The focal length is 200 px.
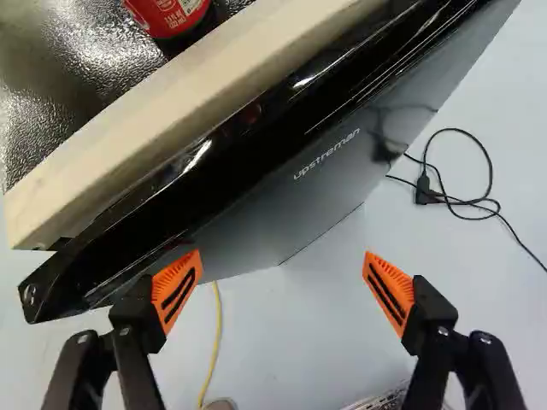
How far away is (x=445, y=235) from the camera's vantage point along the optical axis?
0.81 metres

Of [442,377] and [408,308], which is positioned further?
[408,308]

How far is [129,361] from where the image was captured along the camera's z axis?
9.1 cm

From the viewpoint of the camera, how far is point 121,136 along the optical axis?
0.471ft

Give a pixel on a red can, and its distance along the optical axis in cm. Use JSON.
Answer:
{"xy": [170, 11], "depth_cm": 13.6}

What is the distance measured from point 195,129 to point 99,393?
6.31 inches

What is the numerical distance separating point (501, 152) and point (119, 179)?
4.121 feet

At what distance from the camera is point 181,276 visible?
0.15 meters

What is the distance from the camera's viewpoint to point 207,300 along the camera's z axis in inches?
35.62

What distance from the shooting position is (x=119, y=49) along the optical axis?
16.7cm

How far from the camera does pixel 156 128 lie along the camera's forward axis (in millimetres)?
140

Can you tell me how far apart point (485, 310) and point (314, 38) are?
3.488 ft

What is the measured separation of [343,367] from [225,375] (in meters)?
0.47

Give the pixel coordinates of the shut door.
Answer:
(313, 201)

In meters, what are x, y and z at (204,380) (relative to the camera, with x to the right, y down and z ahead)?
(-0.321, 0.697, 0.841)

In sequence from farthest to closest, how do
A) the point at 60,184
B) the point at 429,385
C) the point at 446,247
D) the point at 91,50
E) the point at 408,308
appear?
the point at 446,247 > the point at 91,50 > the point at 60,184 > the point at 408,308 > the point at 429,385

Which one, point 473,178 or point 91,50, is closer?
point 91,50

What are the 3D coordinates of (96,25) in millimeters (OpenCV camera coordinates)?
(-174, -176, 182)

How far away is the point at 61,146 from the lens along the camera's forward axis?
15.3 centimetres
